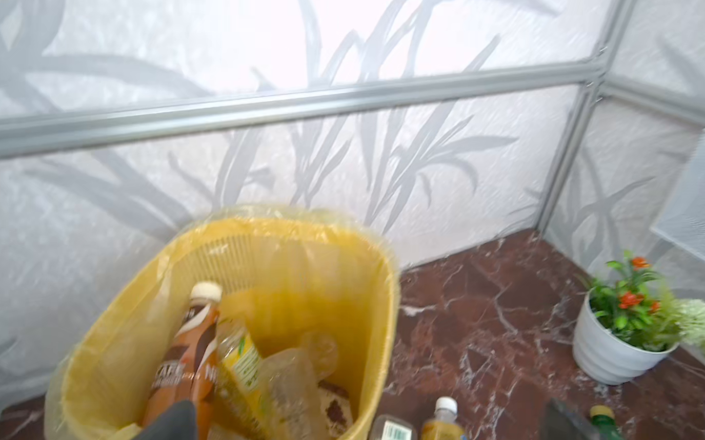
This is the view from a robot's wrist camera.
Q: Report the depth value at point x=166, y=420.
A) 5.3cm B) 8.5cm
A: B
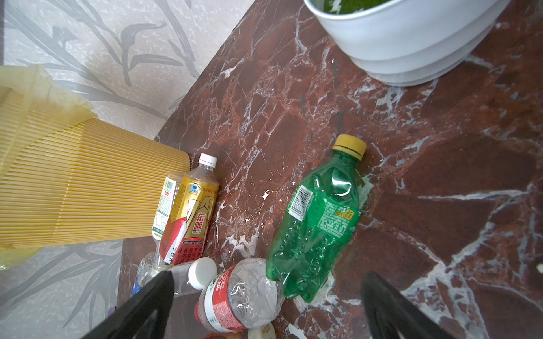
Q: Report the depth value at point x=427, y=102.
A) 17.6cm B) 44.6cm C) 28.0cm
A: A
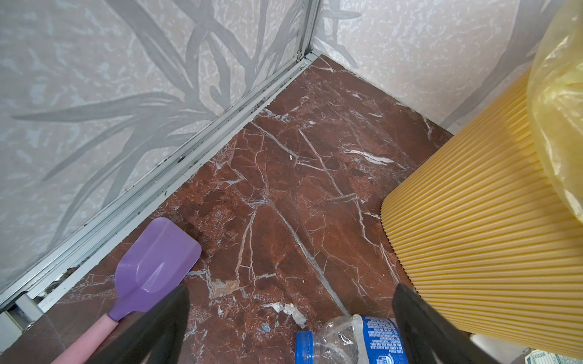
Q: Report the depth value at point x=343, y=172.
A) 17.6cm B) 35.7cm C) 8.6cm D) 72.4cm
A: B
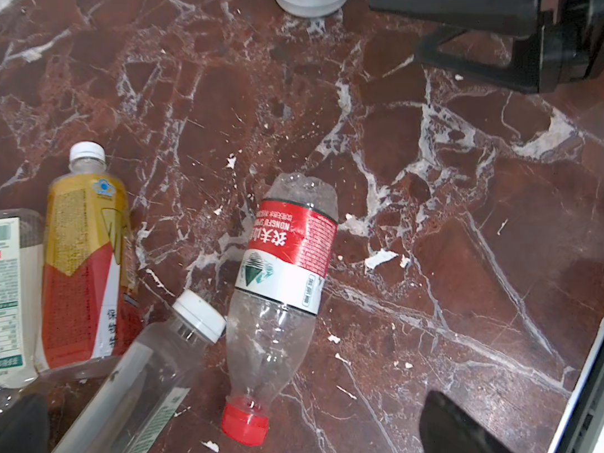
Q: Report the depth value at point x=458, y=414.
A) 5.7cm B) 3.6cm C) 14.8cm D) 9.2cm
A: D
